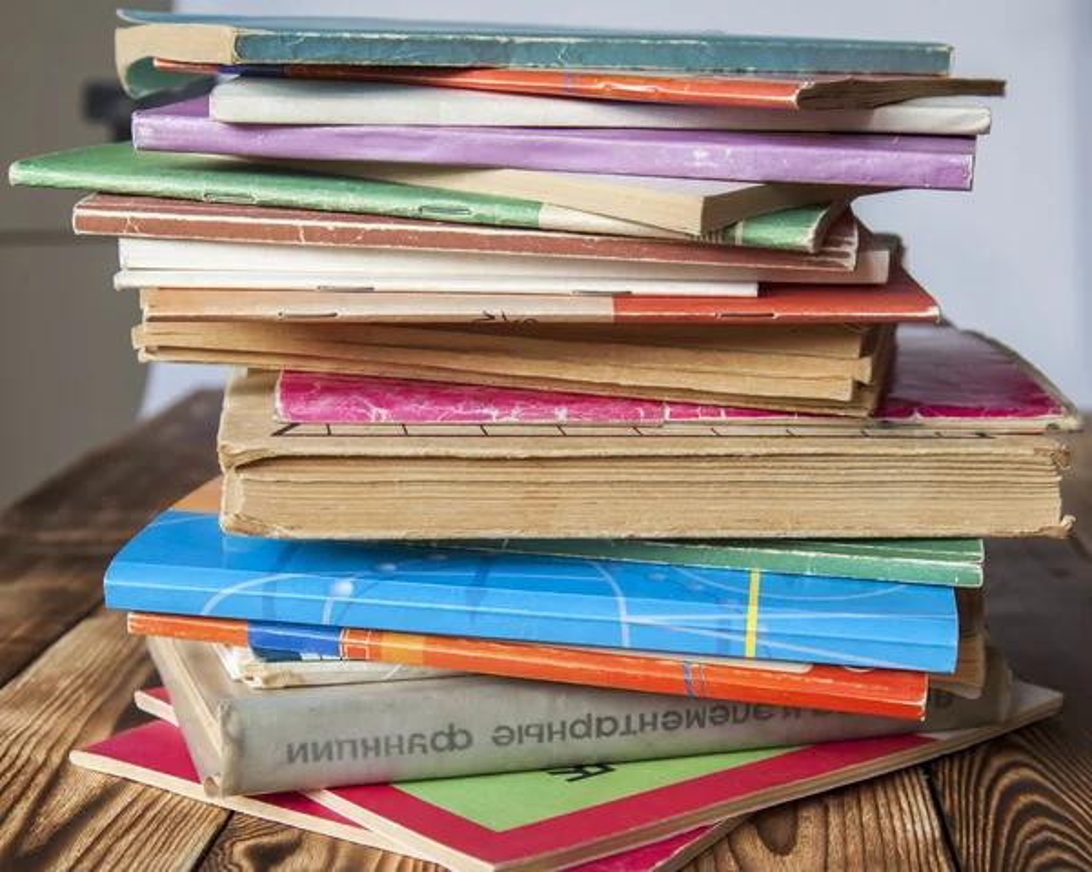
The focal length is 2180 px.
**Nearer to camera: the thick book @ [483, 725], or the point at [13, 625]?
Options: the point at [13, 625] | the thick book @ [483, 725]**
the thick book @ [483, 725]

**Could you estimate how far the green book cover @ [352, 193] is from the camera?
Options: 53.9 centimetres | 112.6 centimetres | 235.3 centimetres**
53.9 centimetres

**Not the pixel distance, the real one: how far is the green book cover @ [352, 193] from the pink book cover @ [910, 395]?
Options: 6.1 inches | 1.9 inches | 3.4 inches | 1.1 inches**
6.1 inches

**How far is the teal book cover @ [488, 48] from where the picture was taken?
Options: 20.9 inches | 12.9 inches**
20.9 inches

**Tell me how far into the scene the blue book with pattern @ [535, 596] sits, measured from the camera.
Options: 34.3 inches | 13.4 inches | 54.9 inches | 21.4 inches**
21.4 inches

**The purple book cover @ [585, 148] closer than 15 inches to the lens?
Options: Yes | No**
No

